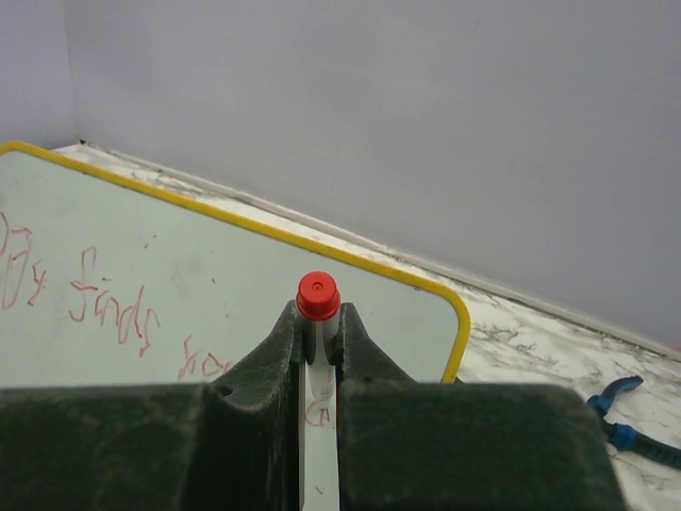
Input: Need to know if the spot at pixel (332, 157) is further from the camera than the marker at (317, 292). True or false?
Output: True.
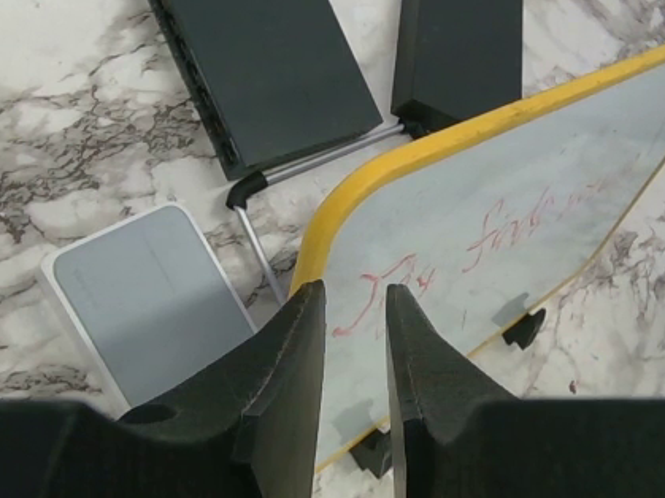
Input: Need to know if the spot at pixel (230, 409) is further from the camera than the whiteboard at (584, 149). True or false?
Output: False.
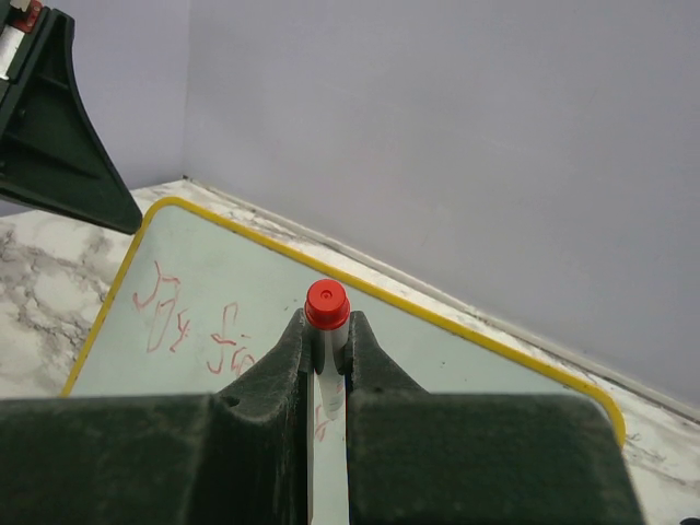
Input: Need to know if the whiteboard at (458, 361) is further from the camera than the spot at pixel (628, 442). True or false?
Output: False.
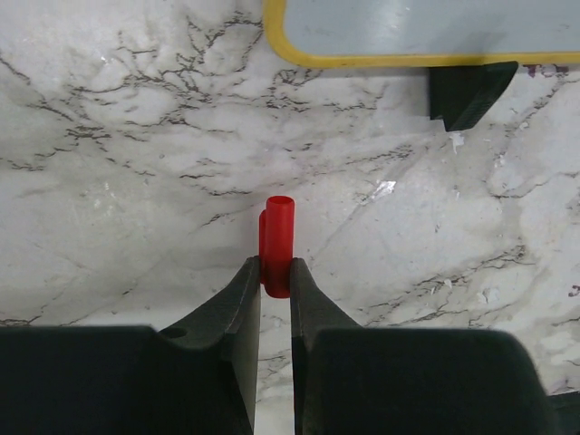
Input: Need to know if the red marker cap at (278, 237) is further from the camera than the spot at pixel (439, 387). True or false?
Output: True.
